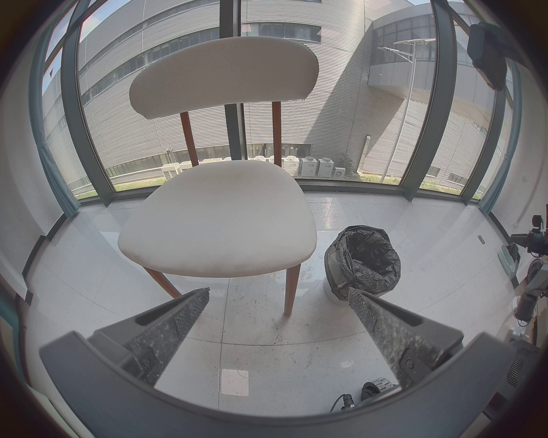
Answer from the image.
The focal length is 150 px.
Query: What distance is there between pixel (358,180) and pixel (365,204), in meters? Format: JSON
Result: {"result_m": 0.23}
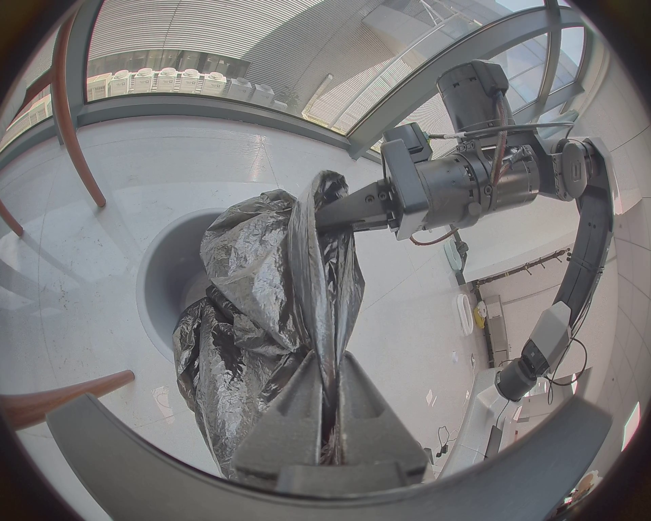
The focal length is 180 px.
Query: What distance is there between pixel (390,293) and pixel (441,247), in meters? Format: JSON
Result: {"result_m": 1.39}
